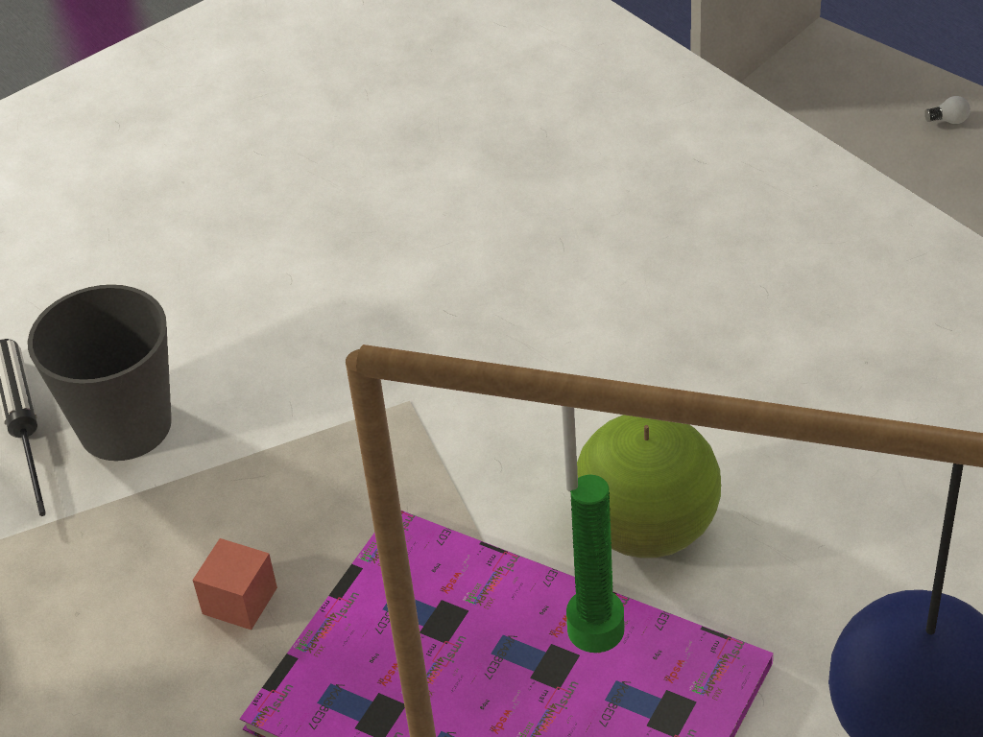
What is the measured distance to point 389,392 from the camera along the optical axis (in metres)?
1.21

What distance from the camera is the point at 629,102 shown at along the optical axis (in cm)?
139.3

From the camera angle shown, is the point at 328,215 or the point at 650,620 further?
the point at 328,215

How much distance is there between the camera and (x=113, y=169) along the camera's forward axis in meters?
1.38

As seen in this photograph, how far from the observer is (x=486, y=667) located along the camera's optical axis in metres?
1.04

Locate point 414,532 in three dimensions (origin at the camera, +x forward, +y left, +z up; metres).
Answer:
(1.111, 0.045, -0.095)

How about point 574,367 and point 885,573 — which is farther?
point 574,367

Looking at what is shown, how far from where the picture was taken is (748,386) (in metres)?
1.19

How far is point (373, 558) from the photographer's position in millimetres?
1099

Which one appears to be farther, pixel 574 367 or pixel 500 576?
pixel 574 367

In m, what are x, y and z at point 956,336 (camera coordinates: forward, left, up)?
(1.208, -0.293, 0.020)

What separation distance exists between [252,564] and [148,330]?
0.18 metres

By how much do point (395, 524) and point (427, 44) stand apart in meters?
0.90

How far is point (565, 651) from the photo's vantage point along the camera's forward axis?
104.6cm

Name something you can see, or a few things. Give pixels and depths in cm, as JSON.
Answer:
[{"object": "block", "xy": [235, 583], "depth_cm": 106.7}, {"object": "cup", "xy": [104, 348], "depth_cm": 119.5}]

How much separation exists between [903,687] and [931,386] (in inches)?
24.66

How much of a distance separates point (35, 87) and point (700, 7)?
2.410 feet

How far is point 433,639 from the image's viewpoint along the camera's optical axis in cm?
105.7
